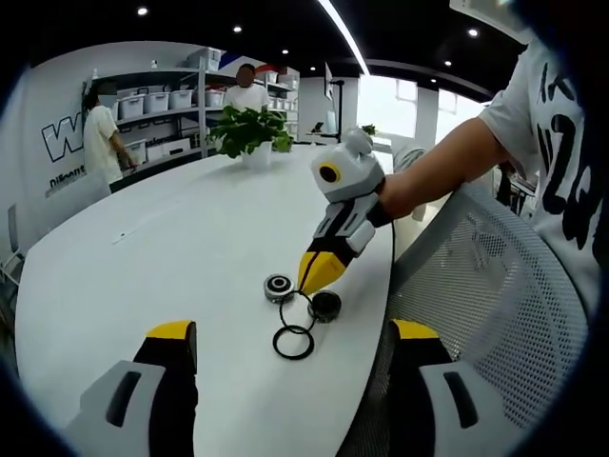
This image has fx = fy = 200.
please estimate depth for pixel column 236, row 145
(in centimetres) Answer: 78.3 cm
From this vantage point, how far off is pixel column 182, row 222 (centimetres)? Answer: 44.0 cm
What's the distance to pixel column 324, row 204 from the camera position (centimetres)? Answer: 54.0 cm
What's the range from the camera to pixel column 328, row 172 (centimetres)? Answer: 22.5 cm
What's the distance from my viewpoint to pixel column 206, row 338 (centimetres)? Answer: 19.9 cm
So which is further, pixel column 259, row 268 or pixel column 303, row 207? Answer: Pixel column 303, row 207
